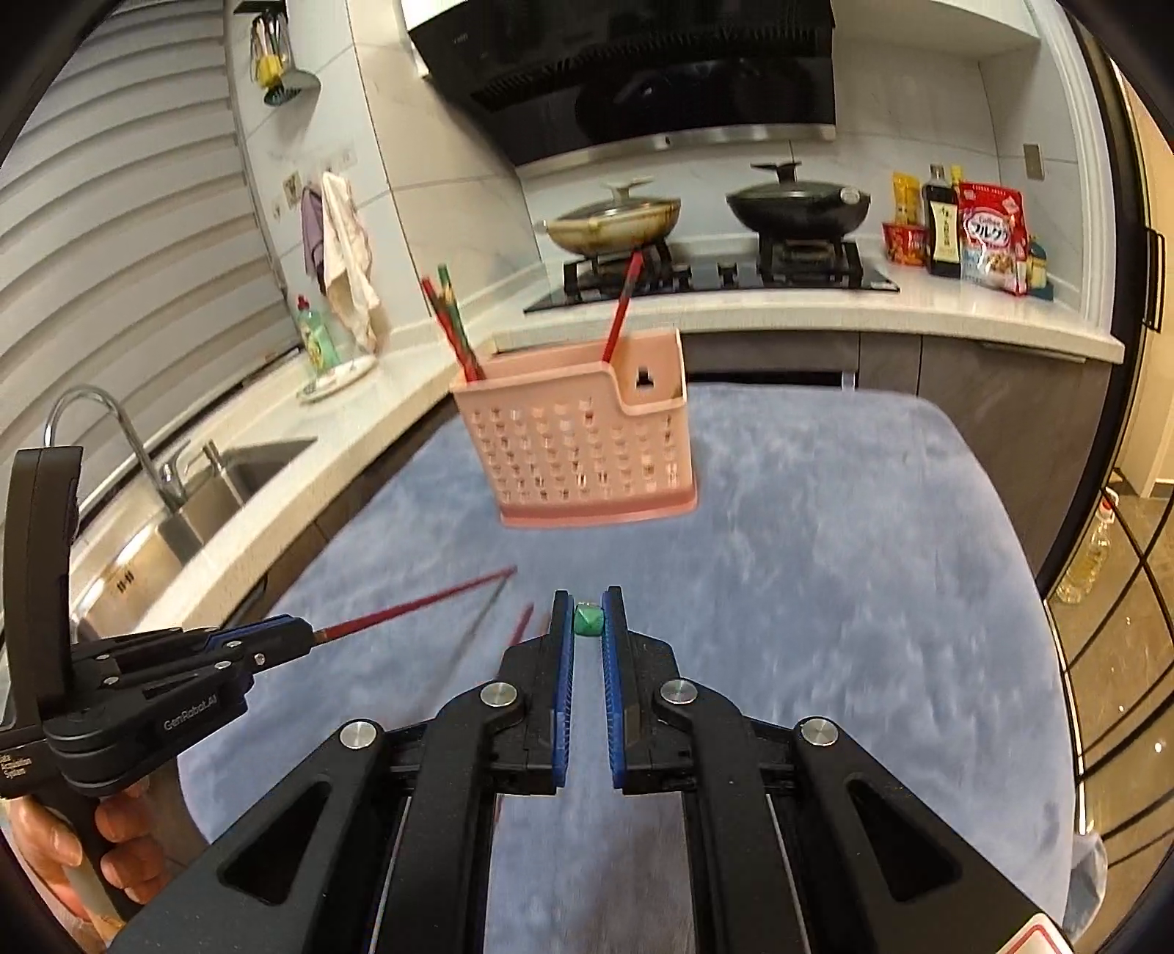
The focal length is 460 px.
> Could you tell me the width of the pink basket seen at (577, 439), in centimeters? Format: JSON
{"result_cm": 17.9}
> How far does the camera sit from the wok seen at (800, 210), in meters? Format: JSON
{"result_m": 0.666}
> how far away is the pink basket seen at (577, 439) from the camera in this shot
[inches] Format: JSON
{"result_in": 14.2}
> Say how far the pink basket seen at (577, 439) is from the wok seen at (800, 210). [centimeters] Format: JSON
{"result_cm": 70.5}
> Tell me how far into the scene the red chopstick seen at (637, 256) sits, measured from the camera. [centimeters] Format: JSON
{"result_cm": 32.9}
